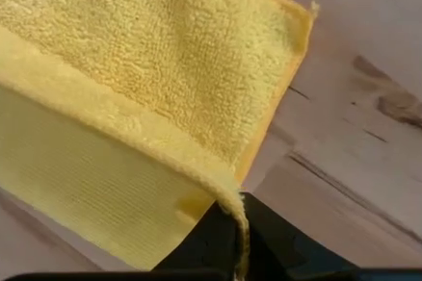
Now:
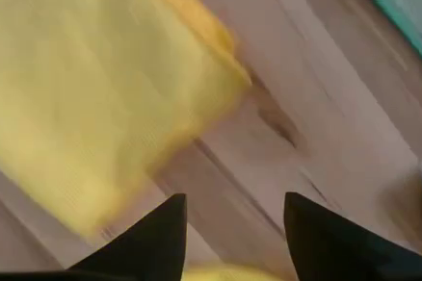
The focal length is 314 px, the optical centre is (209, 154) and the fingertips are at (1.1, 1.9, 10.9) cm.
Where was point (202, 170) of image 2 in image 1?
[304, 187]
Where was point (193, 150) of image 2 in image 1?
[285, 164]
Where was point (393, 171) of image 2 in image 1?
out of view
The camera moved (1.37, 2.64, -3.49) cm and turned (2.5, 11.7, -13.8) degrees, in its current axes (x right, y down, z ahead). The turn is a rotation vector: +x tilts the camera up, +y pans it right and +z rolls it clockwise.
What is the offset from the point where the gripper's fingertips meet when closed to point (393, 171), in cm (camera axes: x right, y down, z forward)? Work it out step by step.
In image 1: out of view, so can't triangulate
Depth by eye ~ 18.4 cm
Right of the camera = (x - centre x) * depth / focal length = (393 - 209) * 18.4 / 314 = 10.8 cm
Down from the camera = (y - centre y) * depth / focal length = (171 - 154) * 18.4 / 314 = 1.0 cm
From the fingertips = (right, down, depth) - fingertips = (10.8, 1.0, 18.4) - (1.1, 1.9, 10.9) = (9.7, -0.9, 7.5) cm
Would closing now pinch that exact spot? no
